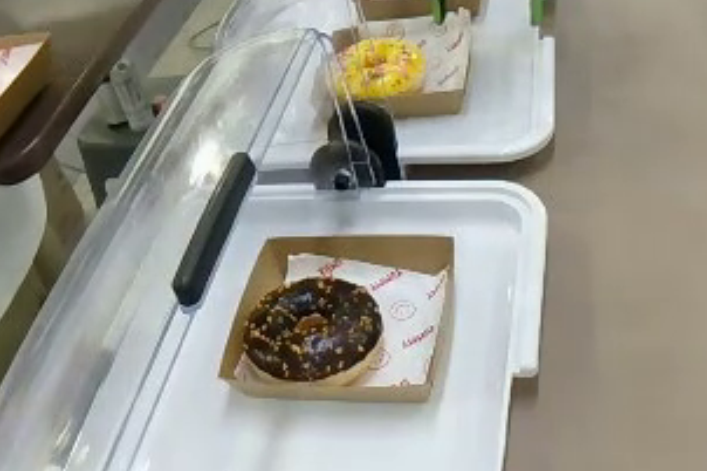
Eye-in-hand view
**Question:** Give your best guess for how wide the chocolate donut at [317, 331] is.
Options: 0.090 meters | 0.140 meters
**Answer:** 0.090 meters

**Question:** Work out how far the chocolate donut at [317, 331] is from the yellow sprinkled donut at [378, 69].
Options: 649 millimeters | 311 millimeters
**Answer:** 311 millimeters

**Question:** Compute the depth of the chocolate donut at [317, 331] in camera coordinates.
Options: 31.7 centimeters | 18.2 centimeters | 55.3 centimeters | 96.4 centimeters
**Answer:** 55.3 centimeters

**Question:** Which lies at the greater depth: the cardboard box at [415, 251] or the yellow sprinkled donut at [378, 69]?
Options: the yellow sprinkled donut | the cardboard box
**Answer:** the yellow sprinkled donut

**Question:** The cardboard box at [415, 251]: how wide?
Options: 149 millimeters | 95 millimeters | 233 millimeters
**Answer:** 149 millimeters

